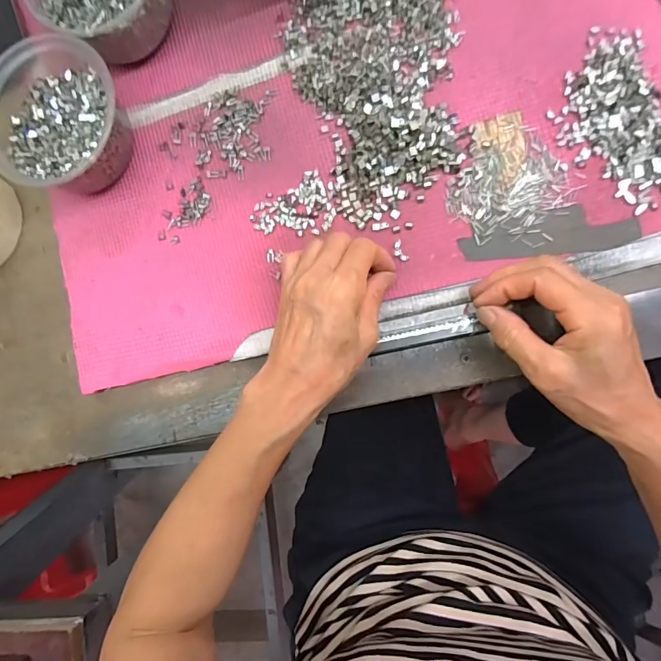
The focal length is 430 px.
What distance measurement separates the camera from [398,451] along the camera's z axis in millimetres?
534

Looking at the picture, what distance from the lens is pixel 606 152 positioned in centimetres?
33.7

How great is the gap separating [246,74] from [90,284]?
0.225 meters

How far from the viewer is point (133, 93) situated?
39.5cm

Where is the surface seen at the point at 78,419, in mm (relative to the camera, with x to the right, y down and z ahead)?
(-233, 82, 381)

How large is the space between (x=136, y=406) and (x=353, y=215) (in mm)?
249

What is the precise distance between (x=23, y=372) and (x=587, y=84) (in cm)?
52.7

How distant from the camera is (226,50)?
392mm

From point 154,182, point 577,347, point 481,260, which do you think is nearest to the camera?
point 577,347

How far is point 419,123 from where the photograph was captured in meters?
0.345

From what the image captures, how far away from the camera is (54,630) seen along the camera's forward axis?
1.298 ft

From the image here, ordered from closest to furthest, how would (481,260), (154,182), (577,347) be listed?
1. (577,347)
2. (481,260)
3. (154,182)

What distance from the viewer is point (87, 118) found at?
1.176 ft

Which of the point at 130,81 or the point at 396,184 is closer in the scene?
the point at 396,184

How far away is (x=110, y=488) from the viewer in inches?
36.89

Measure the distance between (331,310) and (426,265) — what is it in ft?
0.360

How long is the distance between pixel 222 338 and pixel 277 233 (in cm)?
9.9

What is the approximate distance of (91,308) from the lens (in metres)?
0.376

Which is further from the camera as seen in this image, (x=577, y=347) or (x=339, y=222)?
(x=339, y=222)

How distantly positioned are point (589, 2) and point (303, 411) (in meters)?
0.370

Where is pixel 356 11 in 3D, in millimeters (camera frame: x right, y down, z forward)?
(19, -254, 372)

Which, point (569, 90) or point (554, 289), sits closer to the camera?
point (554, 289)

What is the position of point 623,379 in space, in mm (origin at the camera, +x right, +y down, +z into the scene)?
(170, 29, 260)
